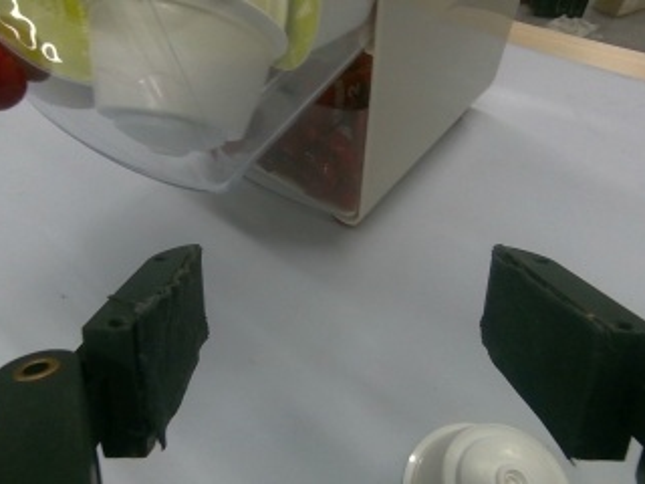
Operator: Report the depth value at the small white capsule at <486, 456>. (Use "n/a" if it's out of view.)
Robot: 13.2 cm
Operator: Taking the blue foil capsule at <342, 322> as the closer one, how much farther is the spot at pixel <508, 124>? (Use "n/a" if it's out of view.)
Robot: n/a
Operator: Report the point-to-point distance between the spot at pixel <93, 271> and the spot at pixel <529, 150>.
Robot: 26.1 cm
